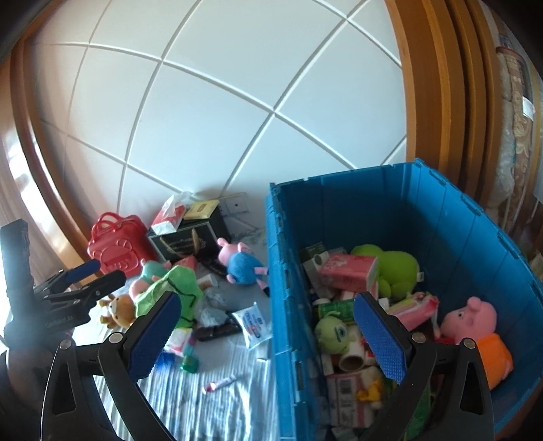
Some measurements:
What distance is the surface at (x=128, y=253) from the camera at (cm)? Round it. 62
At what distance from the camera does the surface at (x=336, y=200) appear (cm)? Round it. 47
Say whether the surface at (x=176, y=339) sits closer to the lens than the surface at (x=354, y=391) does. No
